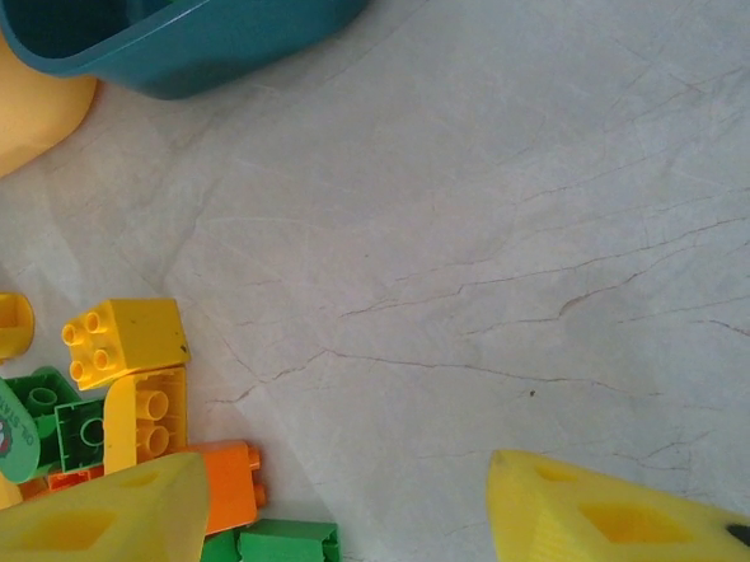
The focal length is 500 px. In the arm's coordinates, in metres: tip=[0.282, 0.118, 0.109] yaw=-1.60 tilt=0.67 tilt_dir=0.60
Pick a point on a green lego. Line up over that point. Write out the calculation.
Green lego: at (287, 555)
Going straight down, the gripper lands at: (459, 402)
Error right in the picture: about -0.065 m
Error up in the picture: about -0.061 m
Picture right, in the arm's axes = (cos(yaw), sin(yaw)) = (cos(-1.60), sin(-1.60)) = (-0.029, -1.000)
Picture up, in the arm's axes = (-sin(yaw), cos(yaw)) = (1.000, -0.029)
Move = error right * picture right + error up * picture up = -0.065 * (-0.029, -1.000) + (-0.061) * (1.000, -0.029) = (-0.059, 0.067) m
Goal = tip + move = (0.282, 0.118) + (-0.059, 0.067) = (0.223, 0.185) m
Distance to move = sqrt((-0.059)^2 + 0.067^2) = 0.089 m
Lined up before moving (within 0.02 m)? 0.089 >= 0.02, so no
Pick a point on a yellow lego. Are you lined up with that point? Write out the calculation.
Yellow lego: at (118, 338)
Going straight down, the gripper lands at: (459, 402)
Error right in the picture: about -0.131 m
Error up in the picture: about 0.024 m
Picture right, in the arm's axes = (cos(yaw), sin(yaw)) = (cos(-1.60), sin(-1.60)) = (-0.029, -1.000)
Picture up, in the arm's axes = (-sin(yaw), cos(yaw)) = (1.000, -0.029)
Move = error right * picture right + error up * picture up = -0.131 * (-0.029, -1.000) + 0.024 * (1.000, -0.029) = (0.028, 0.130) m
Goal = tip + move = (0.282, 0.118) + (0.028, 0.130) = (0.310, 0.248) m
Distance to move = sqrt(0.028^2 + 0.130^2) = 0.133 m
Lined up (within 0.02 m)? 0.133 >= 0.02, so no
